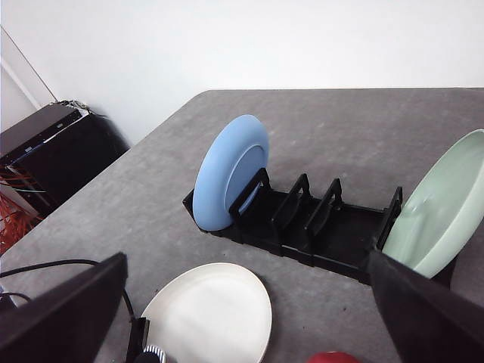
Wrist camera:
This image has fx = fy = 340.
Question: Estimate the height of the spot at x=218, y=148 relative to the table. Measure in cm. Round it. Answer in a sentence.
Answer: Relative to the table, the height of the spot at x=218, y=148 is 18 cm.

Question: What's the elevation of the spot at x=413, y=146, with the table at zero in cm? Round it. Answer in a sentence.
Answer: The spot at x=413, y=146 is 0 cm above the table.

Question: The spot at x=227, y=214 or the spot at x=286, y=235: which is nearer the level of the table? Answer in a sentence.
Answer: Of the spot at x=227, y=214 and the spot at x=286, y=235, the spot at x=286, y=235 is lower.

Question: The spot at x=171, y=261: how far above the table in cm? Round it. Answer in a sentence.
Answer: Measured up from the table, the spot at x=171, y=261 is at 0 cm.

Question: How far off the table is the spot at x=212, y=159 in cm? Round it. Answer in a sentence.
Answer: The spot at x=212, y=159 is 17 cm above the table.

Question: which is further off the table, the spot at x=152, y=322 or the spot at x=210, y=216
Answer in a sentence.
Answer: The one that's higher is the spot at x=210, y=216.

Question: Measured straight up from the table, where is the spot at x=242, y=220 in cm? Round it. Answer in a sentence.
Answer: The spot at x=242, y=220 is 3 cm above the table.

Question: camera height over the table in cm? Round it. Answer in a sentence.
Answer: The camera is 41 cm above the table.

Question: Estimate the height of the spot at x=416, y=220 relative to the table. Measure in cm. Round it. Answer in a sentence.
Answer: Relative to the table, the height of the spot at x=416, y=220 is 3 cm.

